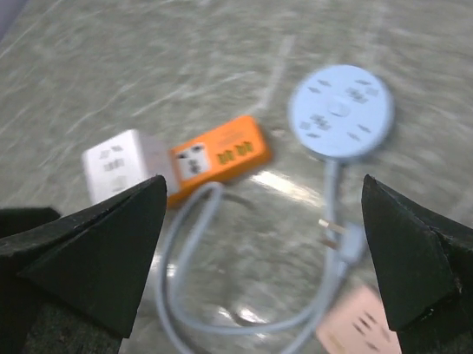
If the image were flipped so that left becomes right, which side of the orange power strip would the white cube socket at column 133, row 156 be on, right or left? right
Someone faces the lens and wants the white cube socket. Starting from the orange power strip, which way should they reach, their right or left? right
